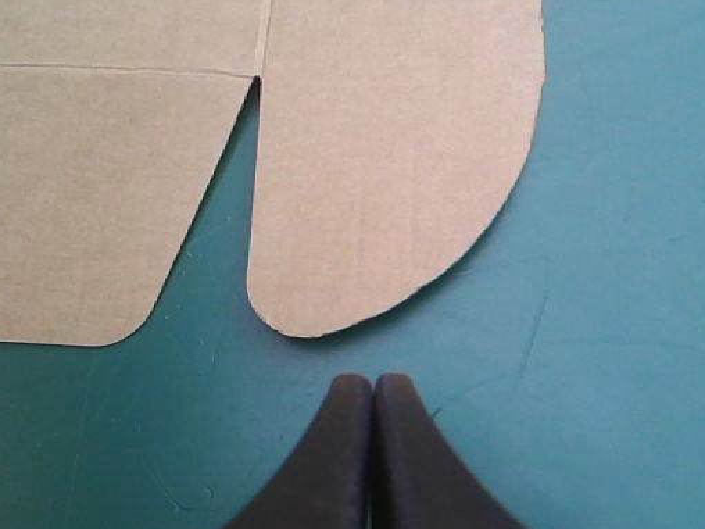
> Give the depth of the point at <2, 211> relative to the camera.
About 22.5 cm
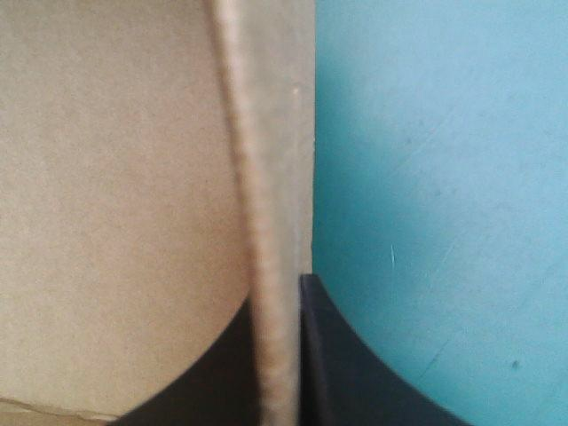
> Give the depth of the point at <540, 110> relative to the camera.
About 18.9 cm
